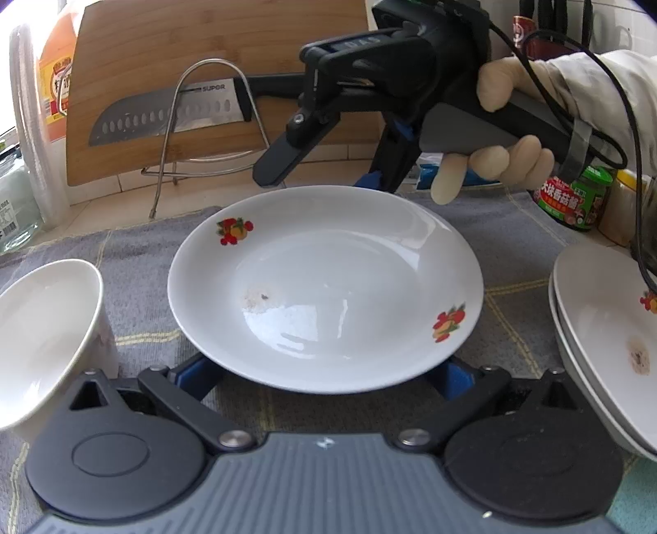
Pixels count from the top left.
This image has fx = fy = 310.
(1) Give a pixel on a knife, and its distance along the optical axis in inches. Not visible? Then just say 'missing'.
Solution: (164, 115), 9.7 in
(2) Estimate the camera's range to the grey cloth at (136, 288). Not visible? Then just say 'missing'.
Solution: 7.7 in
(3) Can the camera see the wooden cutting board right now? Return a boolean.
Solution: True
